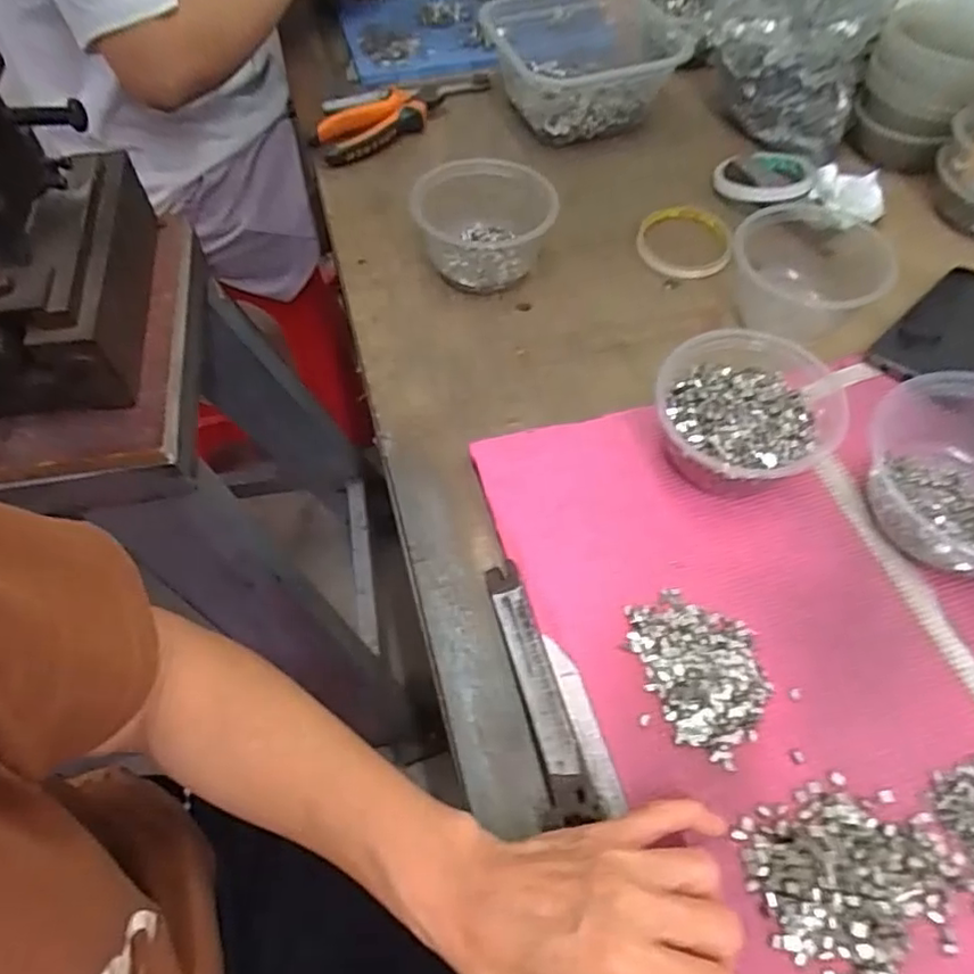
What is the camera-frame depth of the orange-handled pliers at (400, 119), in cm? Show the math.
Edges: (312, 139), (490, 87)
True size parallel to the image plane ≈ 18.7 cm
Size in the image = sqrt((490 - 312)^2 + (139 - 87)^2) = 185 px
Focal length ≈ 700 px
Distance from the camera = focal length * true size / size in the image = 700 * 18.7 / 185 = 70.8 cm
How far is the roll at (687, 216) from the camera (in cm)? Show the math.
Edges: (635, 242), (730, 242)
True size parallel to the image plane ≈ 8.5 cm
Size in the image = 730 - 635 = 95 px
Distance from the camera = focal length * true size / size in the image = 700 * 8.5 / 95 = 62.6 cm
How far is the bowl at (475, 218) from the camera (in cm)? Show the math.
Edges: (409, 210), (559, 210)
True size parallel to the image plane ≈ 12.5 cm
Size in the image = 559 - 409 = 150 px
Distance from the camera = focal length * true size / size in the image = 700 * 12.5 / 150 = 58.3 cm
